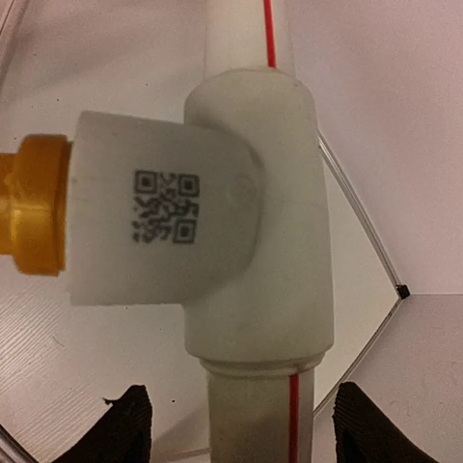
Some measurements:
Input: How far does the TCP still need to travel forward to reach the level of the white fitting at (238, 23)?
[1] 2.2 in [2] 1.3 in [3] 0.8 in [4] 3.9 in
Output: 2
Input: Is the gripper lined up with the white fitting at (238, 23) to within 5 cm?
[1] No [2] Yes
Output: 1
